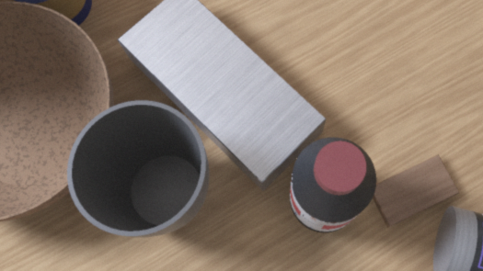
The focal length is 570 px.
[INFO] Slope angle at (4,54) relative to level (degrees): 47
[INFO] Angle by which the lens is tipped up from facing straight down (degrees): 15
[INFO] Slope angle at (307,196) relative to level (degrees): 61
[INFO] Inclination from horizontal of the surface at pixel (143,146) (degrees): 80
